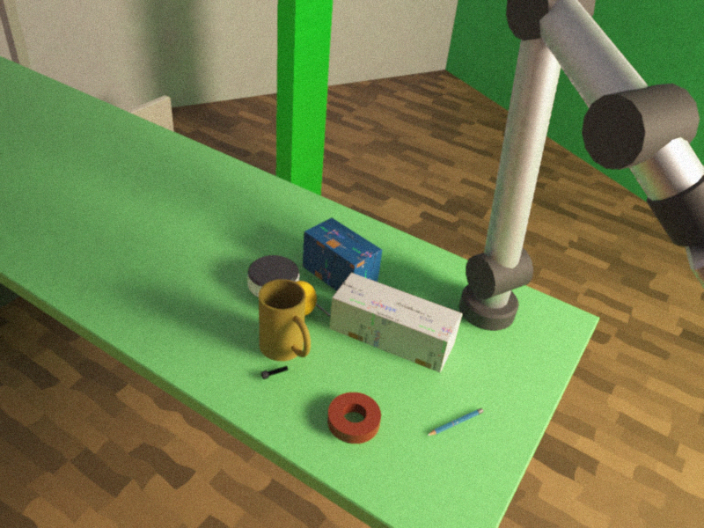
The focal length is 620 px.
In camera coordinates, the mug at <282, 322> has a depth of 34.1 in.
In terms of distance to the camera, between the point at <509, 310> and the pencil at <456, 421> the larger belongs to the point at <509, 310>.
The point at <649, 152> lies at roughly 22.6 in from the camera.
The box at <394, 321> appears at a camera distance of 35.7 in.
